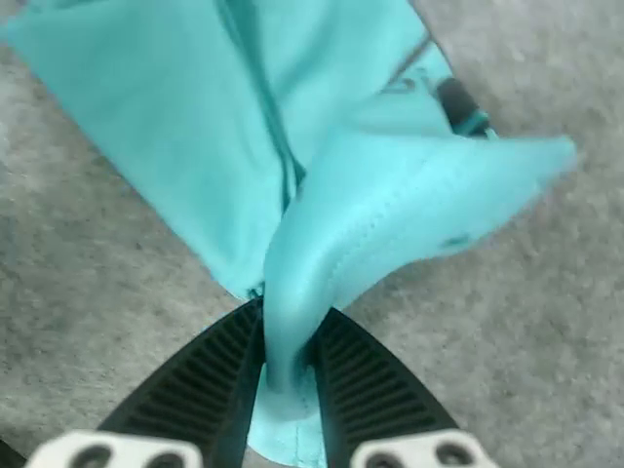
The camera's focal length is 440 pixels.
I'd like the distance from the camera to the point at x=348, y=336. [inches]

4.4 in, roughly.

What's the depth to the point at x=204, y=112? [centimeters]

Close to 18.9 cm.

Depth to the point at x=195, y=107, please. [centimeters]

That's 18.7 cm.

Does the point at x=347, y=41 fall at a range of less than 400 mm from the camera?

Yes

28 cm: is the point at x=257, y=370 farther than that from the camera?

No

